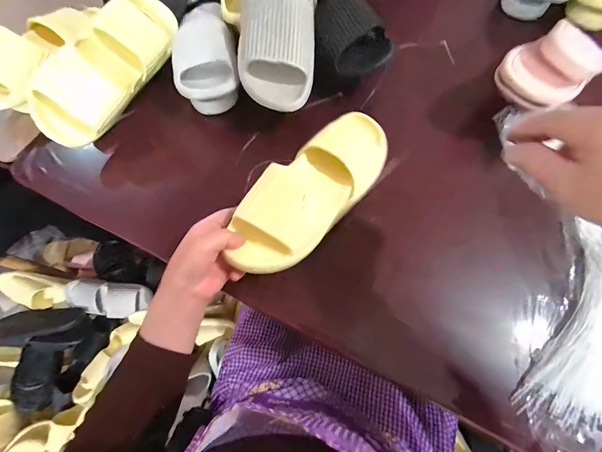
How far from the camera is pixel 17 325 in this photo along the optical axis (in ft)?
2.883

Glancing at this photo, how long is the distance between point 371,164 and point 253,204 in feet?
0.610

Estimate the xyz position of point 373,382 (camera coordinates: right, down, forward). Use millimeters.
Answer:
(129, 279, 506)

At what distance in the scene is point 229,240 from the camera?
33.1 cm

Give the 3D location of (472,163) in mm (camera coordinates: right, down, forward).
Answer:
(307, -112, 510)

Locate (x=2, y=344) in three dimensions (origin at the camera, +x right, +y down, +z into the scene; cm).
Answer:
(-89.8, 35.7, 85.4)

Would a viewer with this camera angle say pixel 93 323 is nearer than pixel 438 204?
No

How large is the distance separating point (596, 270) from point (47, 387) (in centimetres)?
131.9

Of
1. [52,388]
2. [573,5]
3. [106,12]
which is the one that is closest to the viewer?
[106,12]

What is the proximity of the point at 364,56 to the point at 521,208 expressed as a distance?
0.349 m

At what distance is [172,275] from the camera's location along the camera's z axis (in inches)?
12.05

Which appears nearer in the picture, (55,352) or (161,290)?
(161,290)

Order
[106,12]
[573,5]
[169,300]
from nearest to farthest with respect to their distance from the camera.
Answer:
[169,300], [106,12], [573,5]

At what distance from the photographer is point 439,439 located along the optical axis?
1.455 feet

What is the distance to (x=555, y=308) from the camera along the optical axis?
357 millimetres

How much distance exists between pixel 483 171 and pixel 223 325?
756 mm

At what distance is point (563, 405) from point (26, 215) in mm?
1406

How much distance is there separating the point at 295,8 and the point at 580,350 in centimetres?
56.2

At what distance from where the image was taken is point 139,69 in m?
0.462

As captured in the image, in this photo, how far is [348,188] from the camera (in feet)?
1.204

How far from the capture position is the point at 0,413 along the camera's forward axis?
0.816 meters

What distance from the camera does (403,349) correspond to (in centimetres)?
51.8

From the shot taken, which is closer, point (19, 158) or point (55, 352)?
point (19, 158)
